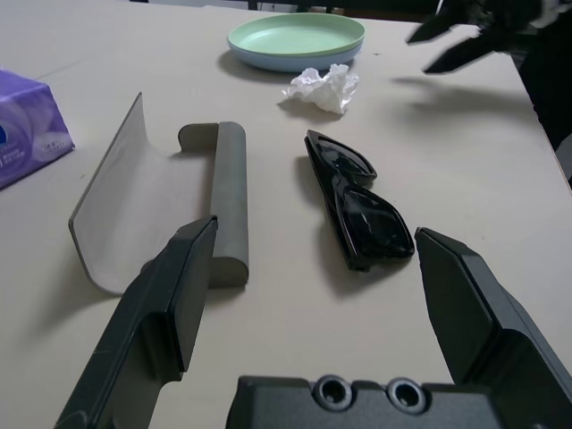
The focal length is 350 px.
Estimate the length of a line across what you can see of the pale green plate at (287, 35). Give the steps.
Real span ≈ 19.3 cm
Opposite edges: (229, 35), (364, 35)
Span in the image = 364 − 229 = 135 px
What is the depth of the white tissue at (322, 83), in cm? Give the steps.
Real span ≈ 6.2 cm
Opposite edges: (298, 76), (353, 93)
Span in the image = √((353 − 298)² + (93 − 76)²) = 58 px
Distance from the camera = focal length × real span ÷ span in the image = 350 × 6.2 ÷ 58 = 37.4 cm
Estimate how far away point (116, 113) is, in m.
0.377
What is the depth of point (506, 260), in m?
0.227
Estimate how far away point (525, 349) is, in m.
0.075
